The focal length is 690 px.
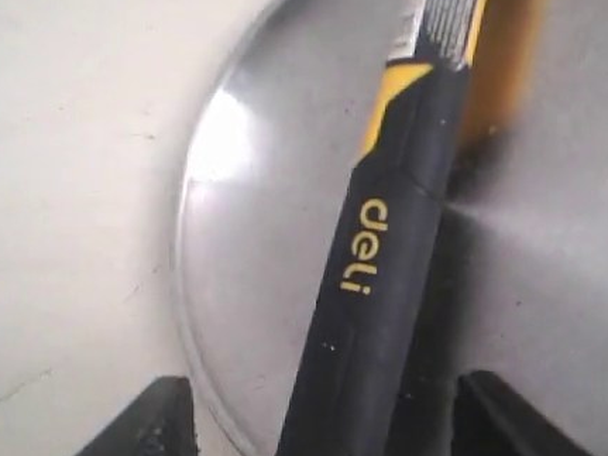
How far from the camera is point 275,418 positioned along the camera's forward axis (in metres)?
0.227

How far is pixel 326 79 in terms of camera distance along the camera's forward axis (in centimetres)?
24.6

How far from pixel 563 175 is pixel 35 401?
23.4cm

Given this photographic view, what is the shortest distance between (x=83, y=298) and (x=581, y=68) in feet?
0.711

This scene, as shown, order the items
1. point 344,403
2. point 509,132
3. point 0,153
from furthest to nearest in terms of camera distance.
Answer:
point 0,153, point 509,132, point 344,403

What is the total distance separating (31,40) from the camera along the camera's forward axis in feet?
1.212

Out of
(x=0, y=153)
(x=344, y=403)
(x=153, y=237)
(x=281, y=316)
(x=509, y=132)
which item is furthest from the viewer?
(x=0, y=153)

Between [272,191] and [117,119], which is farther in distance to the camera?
[117,119]

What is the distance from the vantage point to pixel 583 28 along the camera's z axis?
0.200m

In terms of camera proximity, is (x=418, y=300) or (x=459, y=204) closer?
(x=418, y=300)

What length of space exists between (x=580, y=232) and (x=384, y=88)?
0.068 meters

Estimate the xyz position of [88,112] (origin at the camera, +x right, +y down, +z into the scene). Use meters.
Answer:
(-0.101, -0.054, 0.330)

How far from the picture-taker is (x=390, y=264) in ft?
0.610

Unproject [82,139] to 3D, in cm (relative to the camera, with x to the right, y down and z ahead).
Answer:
(-10.3, -4.1, 32.8)

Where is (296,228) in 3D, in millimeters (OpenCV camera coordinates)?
(-2, 0, 244)

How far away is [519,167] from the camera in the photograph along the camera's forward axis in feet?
0.676

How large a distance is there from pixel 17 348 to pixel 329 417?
0.626 feet

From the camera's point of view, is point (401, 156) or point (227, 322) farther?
point (227, 322)

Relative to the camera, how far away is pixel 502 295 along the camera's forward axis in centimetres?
20.2

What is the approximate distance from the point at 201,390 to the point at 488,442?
0.172m

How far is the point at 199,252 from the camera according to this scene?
0.260m

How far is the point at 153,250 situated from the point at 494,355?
0.488 feet

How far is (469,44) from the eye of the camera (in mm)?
197
